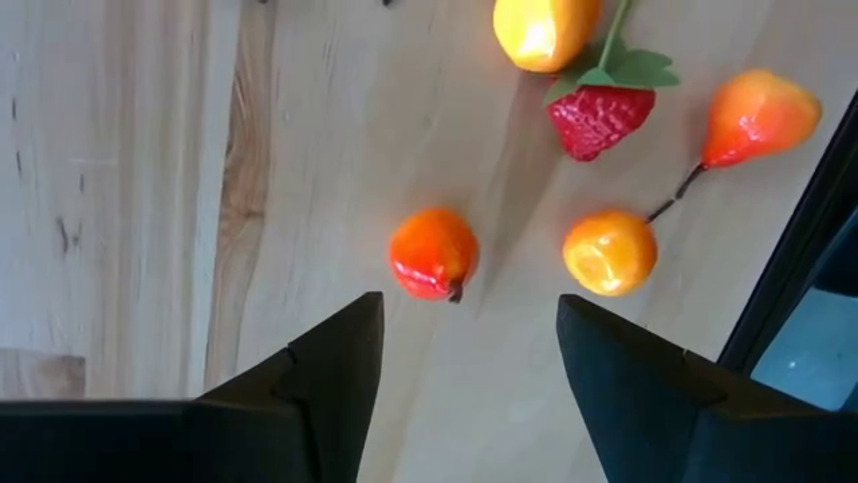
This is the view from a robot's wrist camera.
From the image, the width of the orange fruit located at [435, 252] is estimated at 3 centimeters.
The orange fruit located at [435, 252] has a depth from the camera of 14 centimeters.
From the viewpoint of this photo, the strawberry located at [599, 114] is 13 centimeters away.
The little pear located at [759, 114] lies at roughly 14 centimeters from the camera.
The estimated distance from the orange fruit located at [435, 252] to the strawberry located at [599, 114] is 7 centimeters.
